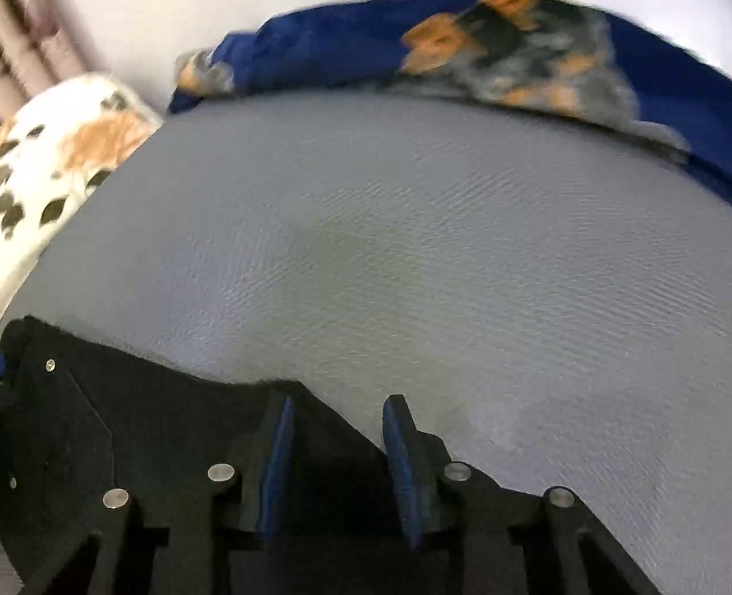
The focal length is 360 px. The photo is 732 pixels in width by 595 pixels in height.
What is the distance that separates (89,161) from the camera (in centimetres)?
42.8

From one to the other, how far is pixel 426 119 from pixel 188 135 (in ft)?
1.04

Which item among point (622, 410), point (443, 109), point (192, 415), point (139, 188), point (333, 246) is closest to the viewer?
point (622, 410)

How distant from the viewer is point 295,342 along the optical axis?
0.21 metres

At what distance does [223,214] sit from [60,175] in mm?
399

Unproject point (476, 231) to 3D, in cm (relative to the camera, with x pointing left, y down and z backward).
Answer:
(-7.5, -4.4, -23.0)

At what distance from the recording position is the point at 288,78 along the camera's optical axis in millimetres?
376

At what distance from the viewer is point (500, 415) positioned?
0.17m

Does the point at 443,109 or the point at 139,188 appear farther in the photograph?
the point at 139,188

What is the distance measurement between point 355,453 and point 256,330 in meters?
0.10

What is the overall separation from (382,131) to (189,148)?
25.1 cm

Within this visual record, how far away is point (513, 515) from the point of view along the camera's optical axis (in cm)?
6.7

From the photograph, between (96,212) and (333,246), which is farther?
(96,212)

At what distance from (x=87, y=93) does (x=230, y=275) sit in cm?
63.7

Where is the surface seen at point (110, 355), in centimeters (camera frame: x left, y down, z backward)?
(18.1, 4.0, -20.6)

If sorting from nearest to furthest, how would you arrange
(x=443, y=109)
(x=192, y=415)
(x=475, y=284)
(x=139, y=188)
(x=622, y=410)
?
1. (x=622, y=410)
2. (x=192, y=415)
3. (x=475, y=284)
4. (x=443, y=109)
5. (x=139, y=188)

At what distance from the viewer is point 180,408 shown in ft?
0.60

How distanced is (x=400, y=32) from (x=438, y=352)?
0.30m

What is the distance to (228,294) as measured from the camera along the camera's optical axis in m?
0.24

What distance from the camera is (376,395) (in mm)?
186

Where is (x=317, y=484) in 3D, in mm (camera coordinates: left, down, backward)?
(22, 88, -151)

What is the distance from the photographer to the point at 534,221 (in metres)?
0.23

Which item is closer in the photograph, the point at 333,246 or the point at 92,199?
the point at 333,246
